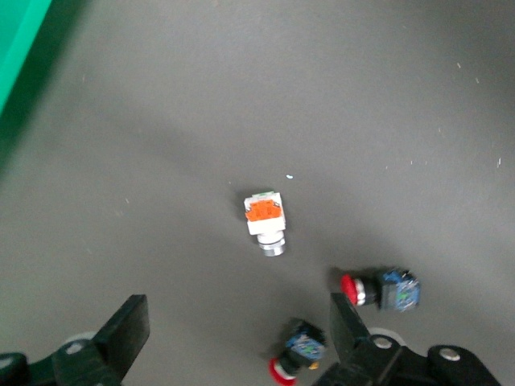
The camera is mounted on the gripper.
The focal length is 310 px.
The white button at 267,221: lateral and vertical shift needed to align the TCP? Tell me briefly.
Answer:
Shift 0.7 inches right and 0.9 inches up.
